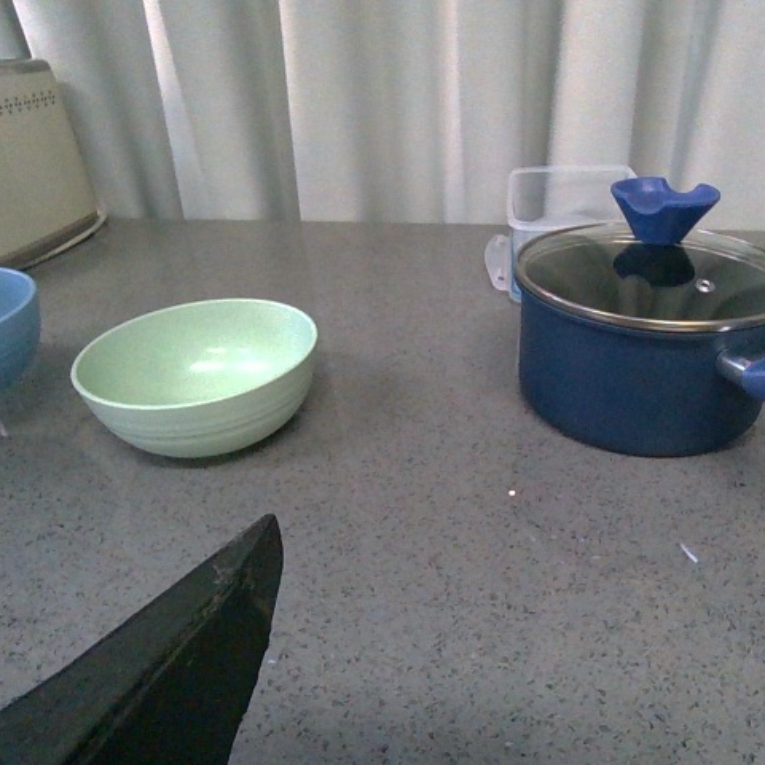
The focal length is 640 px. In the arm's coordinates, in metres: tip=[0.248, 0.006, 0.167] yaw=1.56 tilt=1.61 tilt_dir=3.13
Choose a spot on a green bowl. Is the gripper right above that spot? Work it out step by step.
Green bowl: pixel (193, 378)
Spot straight below the gripper: below the picture
Gap right in the picture ≈ -0.203 m
Gap up in the picture ≈ 0.297 m
Picture right, in the arm's axes = (cos(yaw), sin(yaw)) = (cos(1.56), sin(1.56)) = (0.011, 1.000)
Picture up, in the arm's axes = (-sin(yaw), cos(yaw)) = (-1.000, 0.011)
Move = gap right * picture right + gap up * picture up = -0.203 * (0.011, 1.000) + 0.297 * (-1.000, 0.011) = (-0.299, -0.200) m
Target = tip + move = (0.248, 0.006) + (-0.299, -0.200) = (-0.051, -0.194) m
Distance to move = sqrt((-0.299)^2 + (-0.200)^2) = 0.360 m
Lined up (within 0.02 m)? 0.360 >= 0.02, so no
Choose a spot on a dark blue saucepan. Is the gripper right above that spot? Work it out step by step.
Dark blue saucepan: pixel (654, 357)
Spot straight below the gripper: below the picture
Gap right in the picture ≈ 0.080 m
Gap up in the picture ≈ 0.223 m
Picture right, in the arm's axes = (cos(yaw), sin(yaw)) = (cos(1.56), sin(1.56)) = (0.011, 1.000)
Picture up, in the arm's axes = (-sin(yaw), cos(yaw)) = (-1.000, 0.011)
Move = gap right * picture right + gap up * picture up = 0.080 * (0.011, 1.000) + 0.223 * (-1.000, 0.011) = (-0.222, 0.082) m
Target = tip + move = (0.248, 0.006) + (-0.222, 0.082) = (0.026, 0.088) m
Distance to move = sqrt((-0.222)^2 + 0.082^2) = 0.237 m
Lined up (within 0.02 m)? 0.237 >= 0.02, so no
